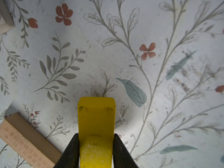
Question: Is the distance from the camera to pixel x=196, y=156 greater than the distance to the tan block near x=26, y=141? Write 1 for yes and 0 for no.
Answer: 1

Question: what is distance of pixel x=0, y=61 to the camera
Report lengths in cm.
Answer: 8.7cm

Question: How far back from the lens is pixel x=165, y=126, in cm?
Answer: 10.7cm

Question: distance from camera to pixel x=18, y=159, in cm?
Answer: 11.3cm

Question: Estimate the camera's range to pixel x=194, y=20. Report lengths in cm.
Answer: 8.8cm

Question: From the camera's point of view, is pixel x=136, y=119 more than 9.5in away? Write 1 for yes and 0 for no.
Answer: 0

